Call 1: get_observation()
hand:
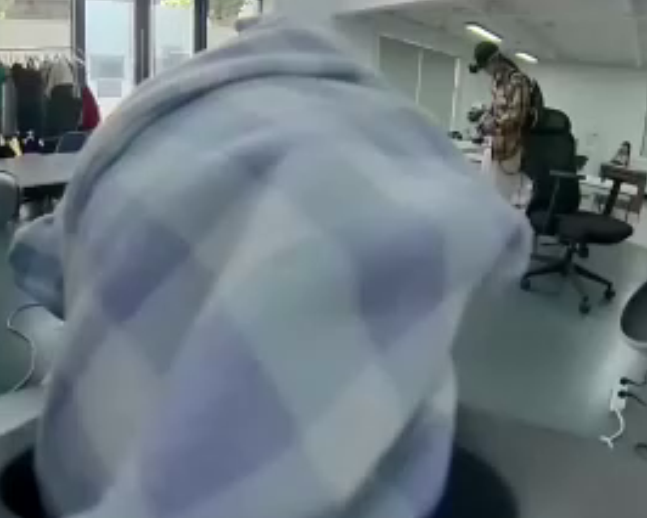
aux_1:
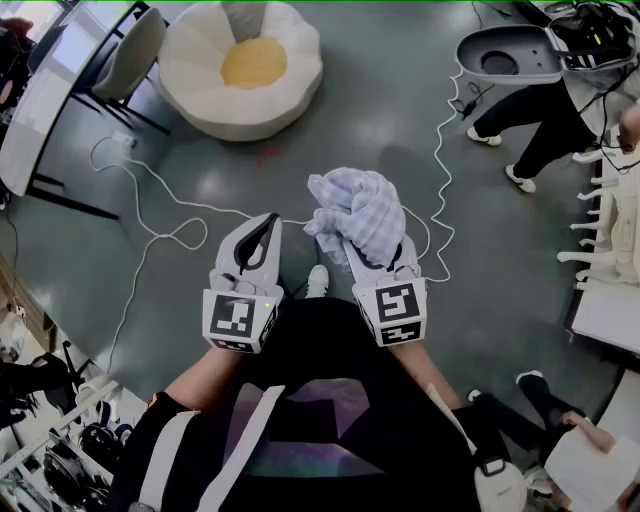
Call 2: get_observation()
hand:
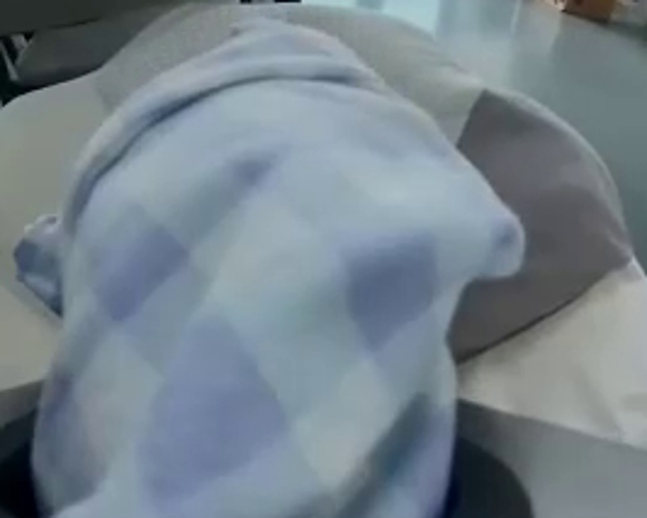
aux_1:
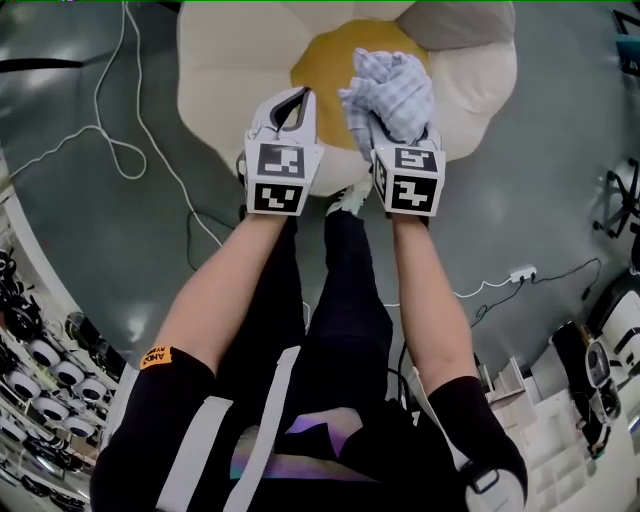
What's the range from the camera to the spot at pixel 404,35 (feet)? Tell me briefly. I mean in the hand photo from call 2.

Close to 1.3 feet.

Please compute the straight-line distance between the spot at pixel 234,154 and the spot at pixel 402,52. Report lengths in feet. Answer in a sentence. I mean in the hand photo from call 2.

That's roughly 1.3 feet.

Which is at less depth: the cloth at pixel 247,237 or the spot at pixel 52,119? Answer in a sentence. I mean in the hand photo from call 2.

The cloth at pixel 247,237 is nearer the lens.

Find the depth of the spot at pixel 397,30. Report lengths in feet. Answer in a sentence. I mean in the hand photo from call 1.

It's about 18.9 feet away.

